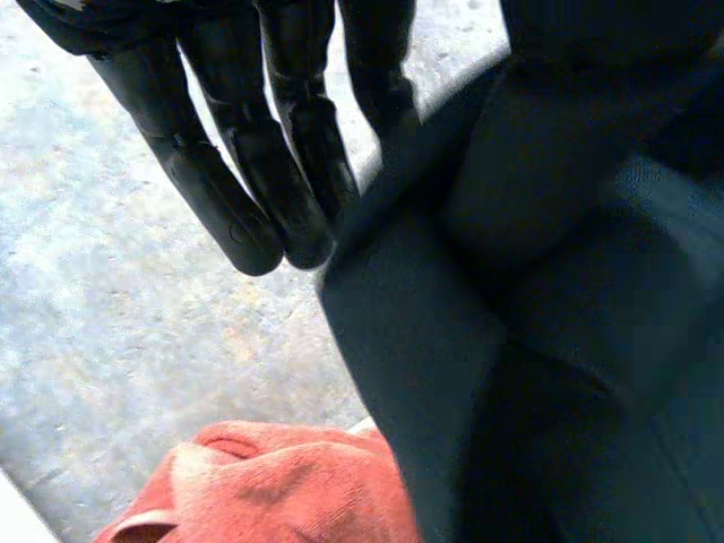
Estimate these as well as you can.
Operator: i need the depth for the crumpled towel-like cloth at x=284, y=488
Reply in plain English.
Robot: The distance between the lens and the crumpled towel-like cloth at x=284, y=488 is 29.5 centimetres.
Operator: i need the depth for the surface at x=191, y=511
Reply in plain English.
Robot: The distance between the lens and the surface at x=191, y=511 is 27.8 centimetres.
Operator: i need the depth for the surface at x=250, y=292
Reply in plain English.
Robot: The distance between the lens and the surface at x=250, y=292 is 48.6 centimetres.
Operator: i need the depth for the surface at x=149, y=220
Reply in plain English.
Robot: The distance between the lens and the surface at x=149, y=220 is 46.4 centimetres.
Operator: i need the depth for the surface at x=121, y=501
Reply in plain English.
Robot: The distance between the lens and the surface at x=121, y=501 is 48.1 centimetres.
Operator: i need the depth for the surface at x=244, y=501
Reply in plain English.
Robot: The distance between the lens and the surface at x=244, y=501 is 28.9 centimetres.
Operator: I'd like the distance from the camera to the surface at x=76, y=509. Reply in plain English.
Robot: From the look of it, the surface at x=76, y=509 is 47.2 centimetres from the camera.
